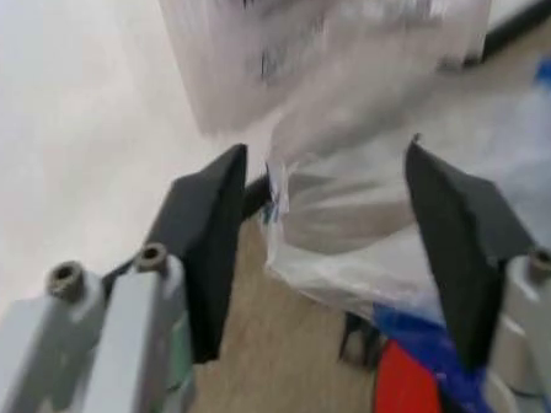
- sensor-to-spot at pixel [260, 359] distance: 445mm
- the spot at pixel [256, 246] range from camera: 500mm
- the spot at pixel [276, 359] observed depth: 441mm
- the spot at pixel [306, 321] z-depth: 445mm
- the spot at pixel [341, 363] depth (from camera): 425mm
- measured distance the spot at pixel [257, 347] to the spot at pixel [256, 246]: 94mm
